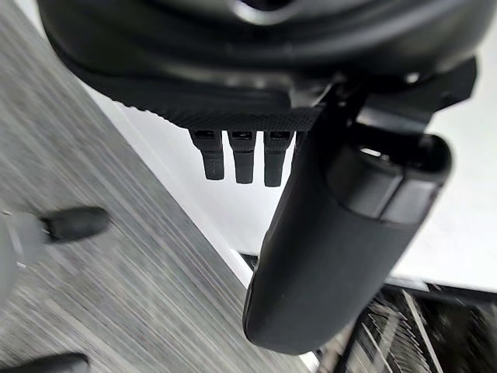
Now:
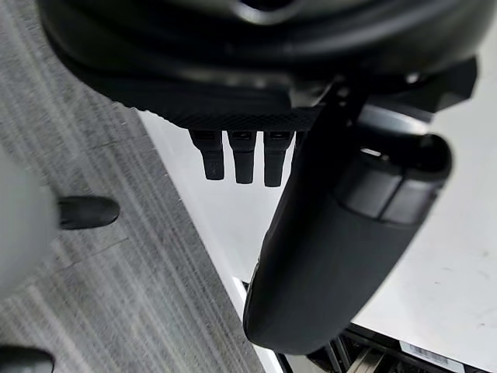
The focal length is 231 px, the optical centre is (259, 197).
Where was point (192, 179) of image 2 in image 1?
[175, 168]
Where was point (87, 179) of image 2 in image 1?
[68, 187]
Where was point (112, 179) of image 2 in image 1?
[94, 183]
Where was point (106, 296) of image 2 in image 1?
[118, 292]
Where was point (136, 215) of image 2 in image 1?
[126, 212]
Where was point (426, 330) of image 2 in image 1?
hidden
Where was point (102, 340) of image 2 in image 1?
[125, 330]
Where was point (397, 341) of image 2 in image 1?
hidden
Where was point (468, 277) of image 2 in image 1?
hidden
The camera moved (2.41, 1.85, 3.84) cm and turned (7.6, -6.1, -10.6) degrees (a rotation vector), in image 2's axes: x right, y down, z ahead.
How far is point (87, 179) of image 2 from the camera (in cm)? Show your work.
Match in image 1: (68, 187)
Lens distortion: small
Corrected for the turn = (68, 187) rotated by (-7.6, 6.1, 10.6) degrees = (109, 187)
Disparity in x = 109 − 87 = 22 px
Pixels from centre = 109 − 259 = -150 px
Depth = (focal length × move right − pixels from centre × move ahead) ÷ disparity = (231 × 2.41 − (-150) × 3.84) ÷ 22 = (556.71 − (-576)) ÷ 22 = 1132.71 ÷ 22 = 51.5 cm
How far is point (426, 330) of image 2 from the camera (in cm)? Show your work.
Match in image 1: hidden, so can't triangulate
Depth ≈ 22.6 cm
